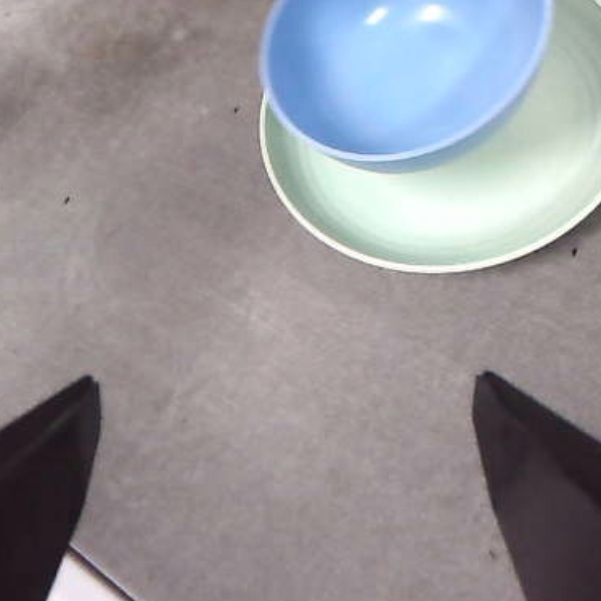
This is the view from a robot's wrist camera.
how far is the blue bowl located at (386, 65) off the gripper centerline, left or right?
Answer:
0.057 m to the right
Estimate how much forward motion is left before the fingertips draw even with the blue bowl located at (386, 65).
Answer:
0.311 m
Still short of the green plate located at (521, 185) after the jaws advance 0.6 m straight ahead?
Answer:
No
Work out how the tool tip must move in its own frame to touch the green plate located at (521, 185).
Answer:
0.124 m to the right, then 0.047 m down, then 0.259 m forward
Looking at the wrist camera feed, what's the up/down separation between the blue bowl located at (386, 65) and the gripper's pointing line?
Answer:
0.008 m up
